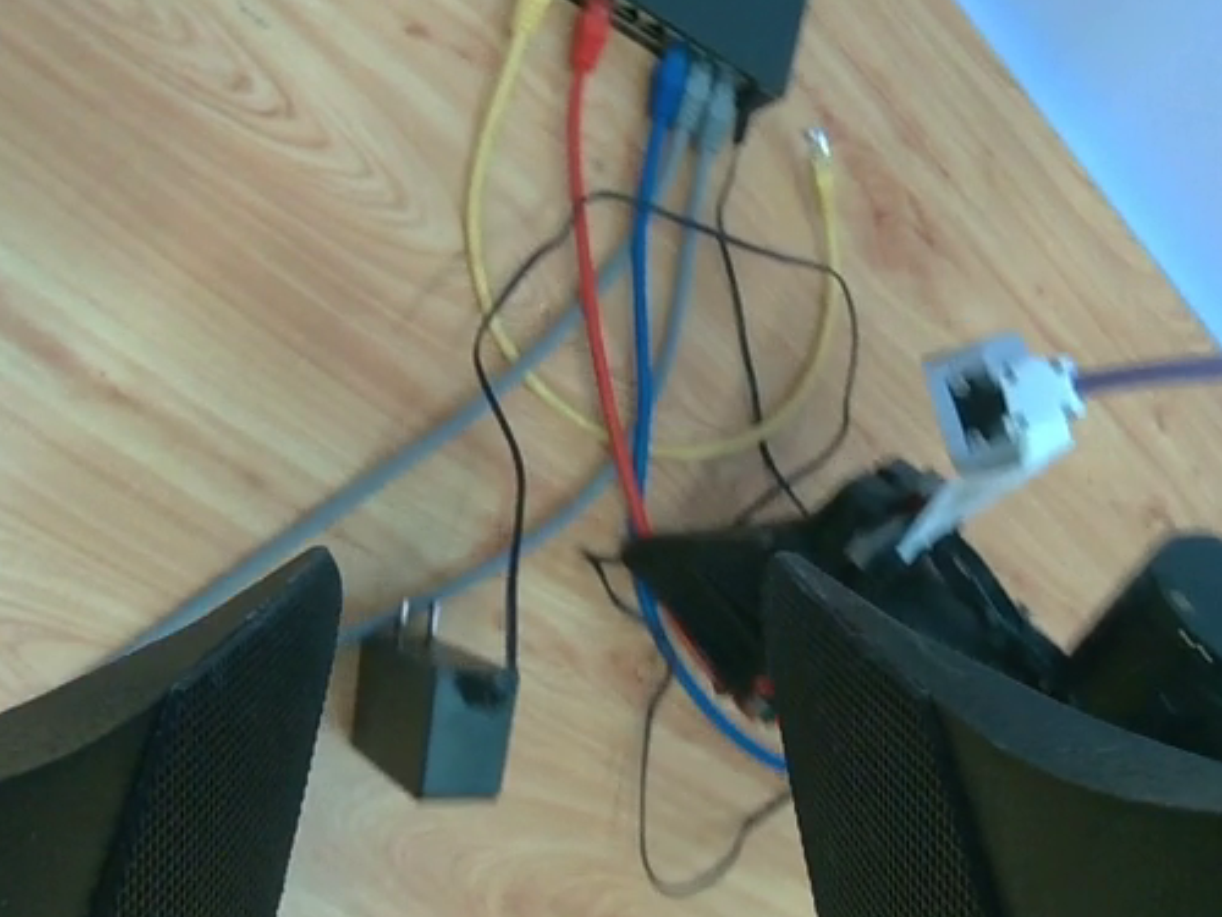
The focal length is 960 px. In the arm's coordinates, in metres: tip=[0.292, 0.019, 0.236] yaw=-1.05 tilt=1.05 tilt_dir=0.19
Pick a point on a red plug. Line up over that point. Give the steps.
Red plug: at (592, 30)
Where the gripper would land: (246, 555)
Error right in the image ≈ 0.131 m
Error up in the image ≈ 0.225 m
Image right, in the arm's axes = (cos(yaw), sin(yaw)) = (cos(-1.05), sin(-1.05)) = (0.498, -0.867)
Image up, in the arm's axes = (-sin(yaw), cos(yaw)) = (0.867, 0.498)
Move = error right · image right + error up · image up = 0.131 · (0.498, -0.867) + 0.225 · (0.867, 0.498) = (0.260, -0.002) m
Target = tip + move = (0.292, 0.019) + (0.260, -0.002) = (0.552, 0.017) m
Distance to move = √(0.260² + (-0.002)²) = 0.260 m
Lined up to begin with (within 0.02 m)? 0.260 ≥ 0.02, so no
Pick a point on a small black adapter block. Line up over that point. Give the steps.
Small black adapter block: at (433, 707)
Where the gripper would land: (246, 555)
Error right in the image ≈ 0.042 m
Error up in the image ≈ -0.045 m
Image right, in the arm's axes = (cos(yaw), sin(yaw)) = (cos(-1.05), sin(-1.05)) = (0.498, -0.867)
Image up, in the arm's axes = (-sin(yaw), cos(yaw)) = (0.867, 0.498)
Move = error right · image right + error up · image up = 0.042 · (0.498, -0.867) + (-0.045) · (0.867, 0.498) = (-0.018, -0.059) m
Target = tip + move = (0.292, 0.019) + (-0.018, -0.059) = (0.274, -0.040) m
Distance to move = √((-0.018)² + (-0.059)²) = 0.062 m
Lined up to begin with (within 0.02 m)? 0.062 ≥ 0.02, so no
